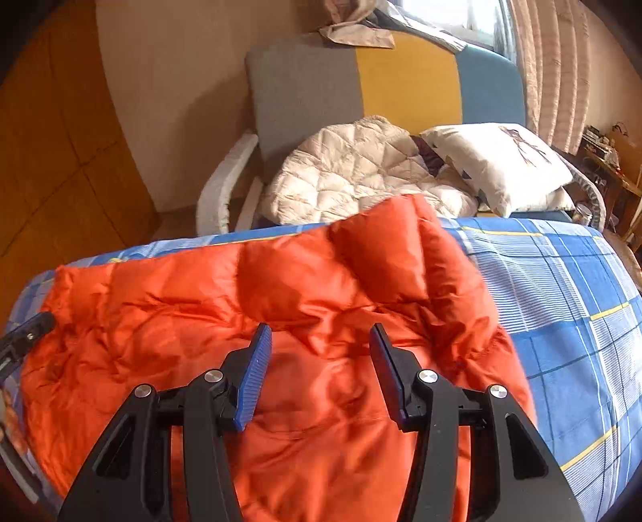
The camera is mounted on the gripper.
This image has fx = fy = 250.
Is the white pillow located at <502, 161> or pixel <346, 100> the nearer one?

Should be the white pillow located at <502, 161>.

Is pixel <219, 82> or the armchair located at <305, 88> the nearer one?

Should be the armchair located at <305, 88>.

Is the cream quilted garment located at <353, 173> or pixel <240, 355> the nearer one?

Should be pixel <240, 355>.

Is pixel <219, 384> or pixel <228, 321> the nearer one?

Should be pixel <219, 384>.

